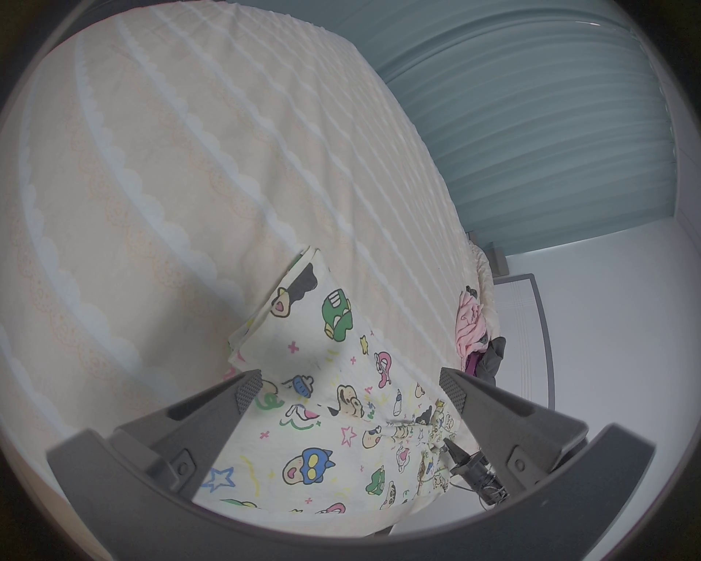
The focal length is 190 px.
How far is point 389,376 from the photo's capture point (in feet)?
0.790

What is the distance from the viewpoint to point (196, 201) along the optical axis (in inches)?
4.39

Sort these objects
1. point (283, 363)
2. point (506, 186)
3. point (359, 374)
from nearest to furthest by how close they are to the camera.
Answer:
1. point (283, 363)
2. point (359, 374)
3. point (506, 186)

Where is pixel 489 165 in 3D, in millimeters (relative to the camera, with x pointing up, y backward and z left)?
(778, -969, -938)

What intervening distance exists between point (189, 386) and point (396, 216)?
0.382m

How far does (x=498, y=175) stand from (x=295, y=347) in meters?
1.571

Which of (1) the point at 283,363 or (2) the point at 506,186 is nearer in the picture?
(1) the point at 283,363

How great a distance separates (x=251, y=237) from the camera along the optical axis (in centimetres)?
14.1

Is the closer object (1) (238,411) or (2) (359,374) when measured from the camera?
(1) (238,411)

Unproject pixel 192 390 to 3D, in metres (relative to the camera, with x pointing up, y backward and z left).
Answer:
(-0.072, -0.091, 0.103)

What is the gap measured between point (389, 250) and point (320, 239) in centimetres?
14.3

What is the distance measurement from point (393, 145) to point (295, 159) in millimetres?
392

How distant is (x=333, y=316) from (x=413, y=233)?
308 mm

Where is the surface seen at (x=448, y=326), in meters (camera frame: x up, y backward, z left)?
(-0.125, -0.480, -0.272)

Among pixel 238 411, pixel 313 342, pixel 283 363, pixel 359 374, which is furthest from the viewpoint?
pixel 359 374

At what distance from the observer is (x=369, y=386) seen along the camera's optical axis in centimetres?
19.5

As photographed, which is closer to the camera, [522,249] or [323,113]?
[323,113]

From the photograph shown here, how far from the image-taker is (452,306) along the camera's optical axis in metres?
0.543

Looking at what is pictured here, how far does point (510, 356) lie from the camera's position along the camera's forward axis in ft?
3.176

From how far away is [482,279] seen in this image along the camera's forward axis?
1075 millimetres

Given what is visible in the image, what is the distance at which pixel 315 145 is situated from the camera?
217 millimetres

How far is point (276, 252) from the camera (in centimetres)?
15.8

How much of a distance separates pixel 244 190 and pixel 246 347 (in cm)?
12.7
